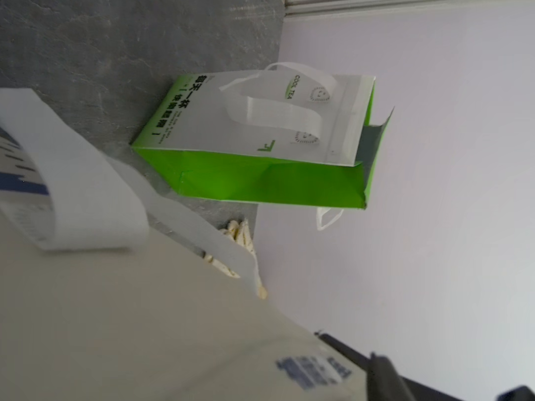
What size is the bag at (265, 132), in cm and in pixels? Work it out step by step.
Actual size ~ 27.4 cm
Edge pixels: (147, 124), (380, 140)
Size in pixels = sqrt((380 - 147)**2 + (140 - 124)**2) = 234 px
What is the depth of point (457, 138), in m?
0.660
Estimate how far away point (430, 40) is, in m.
0.694
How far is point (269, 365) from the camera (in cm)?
8.8
